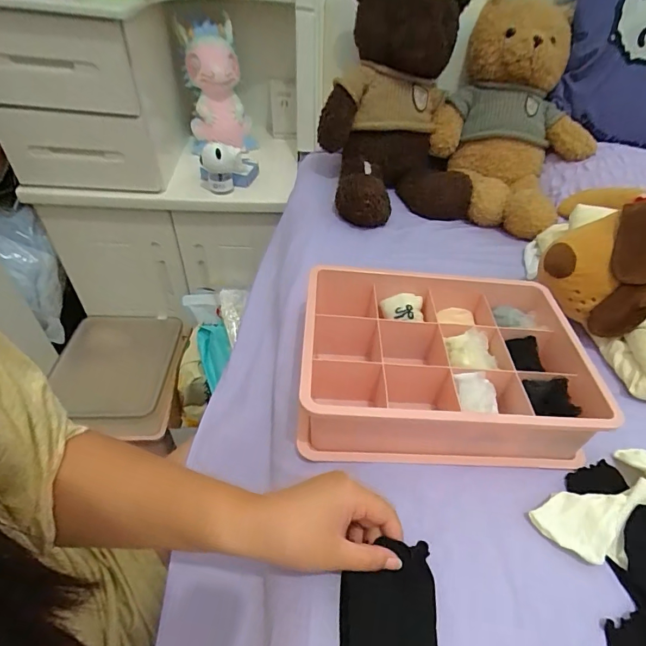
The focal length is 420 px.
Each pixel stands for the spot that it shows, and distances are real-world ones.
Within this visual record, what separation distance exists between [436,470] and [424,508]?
41 millimetres

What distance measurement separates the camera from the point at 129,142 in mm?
794

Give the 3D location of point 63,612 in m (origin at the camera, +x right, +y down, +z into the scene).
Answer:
(-0.164, 0.185, 0.270)

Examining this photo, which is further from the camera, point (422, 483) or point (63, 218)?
point (63, 218)

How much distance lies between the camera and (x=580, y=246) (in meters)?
0.518

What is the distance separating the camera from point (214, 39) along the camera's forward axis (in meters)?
0.935

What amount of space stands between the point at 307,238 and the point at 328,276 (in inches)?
13.34

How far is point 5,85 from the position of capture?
0.745 metres

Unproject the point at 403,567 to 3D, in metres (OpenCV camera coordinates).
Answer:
(0.062, 0.186, 0.303)

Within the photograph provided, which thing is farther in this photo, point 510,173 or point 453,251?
point 510,173

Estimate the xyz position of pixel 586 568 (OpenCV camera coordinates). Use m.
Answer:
(0.222, 0.207, 0.322)

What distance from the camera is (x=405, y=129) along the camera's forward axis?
2.627ft

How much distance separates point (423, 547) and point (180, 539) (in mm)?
181

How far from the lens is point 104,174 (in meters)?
0.827

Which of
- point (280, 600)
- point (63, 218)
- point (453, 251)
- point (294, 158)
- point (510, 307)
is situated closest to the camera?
point (280, 600)

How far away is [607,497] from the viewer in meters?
0.351

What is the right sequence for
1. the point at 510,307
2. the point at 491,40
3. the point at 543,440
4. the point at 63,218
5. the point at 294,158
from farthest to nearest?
1. the point at 294,158
2. the point at 63,218
3. the point at 491,40
4. the point at 510,307
5. the point at 543,440

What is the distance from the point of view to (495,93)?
31.93 inches

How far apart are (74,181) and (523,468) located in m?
0.875

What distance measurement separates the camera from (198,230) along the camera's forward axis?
2.964 feet

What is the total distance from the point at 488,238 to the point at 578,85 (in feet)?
1.217

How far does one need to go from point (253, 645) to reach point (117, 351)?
2.542ft

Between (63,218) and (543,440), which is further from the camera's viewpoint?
(63,218)
